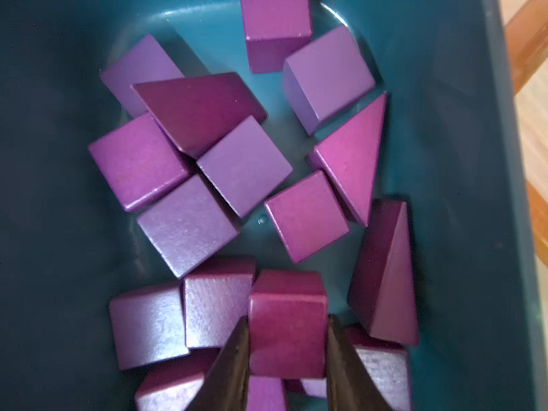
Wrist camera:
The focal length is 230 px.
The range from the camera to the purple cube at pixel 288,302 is 0.08 metres.
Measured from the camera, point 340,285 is 0.13 metres away.
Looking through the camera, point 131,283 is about 0.12 metres away.
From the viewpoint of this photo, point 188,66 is 0.12 metres away.
